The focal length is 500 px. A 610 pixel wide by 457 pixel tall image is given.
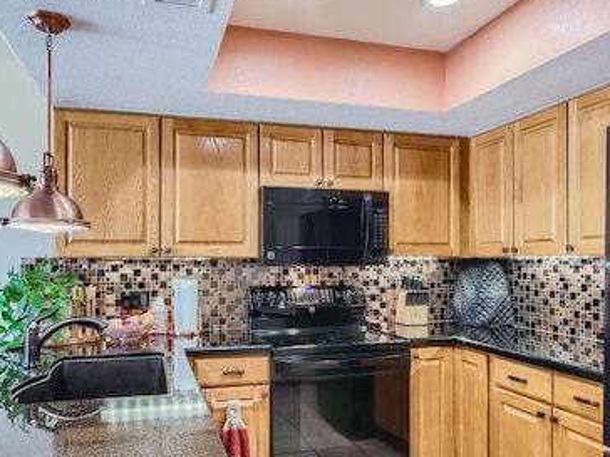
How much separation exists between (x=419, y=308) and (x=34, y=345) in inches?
88.5

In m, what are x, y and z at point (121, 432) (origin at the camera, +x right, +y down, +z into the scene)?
(-0.43, 0.48, 1.14)

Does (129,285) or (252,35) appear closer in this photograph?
(252,35)

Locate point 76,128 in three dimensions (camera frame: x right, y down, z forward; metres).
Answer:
(-1.26, -0.55, 2.72)

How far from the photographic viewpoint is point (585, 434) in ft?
6.62

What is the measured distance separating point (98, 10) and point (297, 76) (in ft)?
3.54

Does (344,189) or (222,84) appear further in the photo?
(344,189)

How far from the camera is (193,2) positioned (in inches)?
64.6

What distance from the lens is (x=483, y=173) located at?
3.14 meters

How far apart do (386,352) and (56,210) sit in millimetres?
1756

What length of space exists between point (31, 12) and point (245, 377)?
1793 millimetres

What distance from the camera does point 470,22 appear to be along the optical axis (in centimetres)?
240

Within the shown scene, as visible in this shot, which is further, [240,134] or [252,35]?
[240,134]

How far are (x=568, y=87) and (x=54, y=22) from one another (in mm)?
2183

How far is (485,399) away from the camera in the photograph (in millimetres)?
2599

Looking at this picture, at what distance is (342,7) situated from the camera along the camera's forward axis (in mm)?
2265

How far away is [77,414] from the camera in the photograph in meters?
1.28

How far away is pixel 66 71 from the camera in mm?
2208

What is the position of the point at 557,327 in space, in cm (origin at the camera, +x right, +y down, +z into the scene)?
(144, 57, 290)

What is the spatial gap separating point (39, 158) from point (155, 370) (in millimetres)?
1704

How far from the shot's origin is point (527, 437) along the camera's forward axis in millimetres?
2319
